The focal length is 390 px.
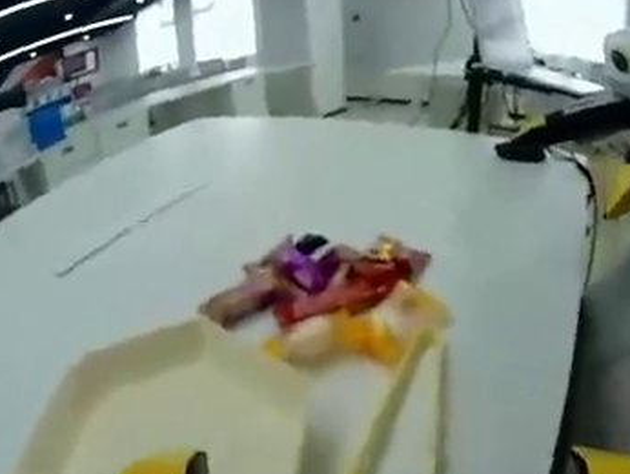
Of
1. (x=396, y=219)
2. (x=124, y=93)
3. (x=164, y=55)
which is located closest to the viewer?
(x=396, y=219)

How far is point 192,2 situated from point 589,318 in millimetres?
6605

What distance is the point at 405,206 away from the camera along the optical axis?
479 millimetres

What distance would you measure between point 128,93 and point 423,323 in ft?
14.734

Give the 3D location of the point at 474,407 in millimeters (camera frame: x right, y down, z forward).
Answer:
(100, 108, 213)

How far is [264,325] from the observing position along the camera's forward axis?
0.313 meters

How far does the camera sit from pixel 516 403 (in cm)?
20.8

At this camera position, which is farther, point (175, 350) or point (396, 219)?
point (396, 219)

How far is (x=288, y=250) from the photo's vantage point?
1.217 ft

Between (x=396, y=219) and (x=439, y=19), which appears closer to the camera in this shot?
(x=396, y=219)

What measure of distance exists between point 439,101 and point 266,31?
295.4 cm

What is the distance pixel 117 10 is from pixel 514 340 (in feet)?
23.359

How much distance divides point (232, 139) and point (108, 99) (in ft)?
12.063

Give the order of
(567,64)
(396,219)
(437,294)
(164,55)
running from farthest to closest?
(164,55)
(567,64)
(396,219)
(437,294)

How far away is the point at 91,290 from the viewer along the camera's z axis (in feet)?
1.334

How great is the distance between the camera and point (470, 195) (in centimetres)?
49.2

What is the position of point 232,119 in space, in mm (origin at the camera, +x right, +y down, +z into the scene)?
(-269, -371, 1164)

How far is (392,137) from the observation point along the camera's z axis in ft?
2.518

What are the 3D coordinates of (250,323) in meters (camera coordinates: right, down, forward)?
(-0.056, 0.071, 0.318)

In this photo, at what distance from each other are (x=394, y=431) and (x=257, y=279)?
18.5 cm

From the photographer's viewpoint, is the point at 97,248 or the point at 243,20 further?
the point at 243,20

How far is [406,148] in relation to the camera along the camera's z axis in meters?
0.699

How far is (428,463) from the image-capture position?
0.185 m
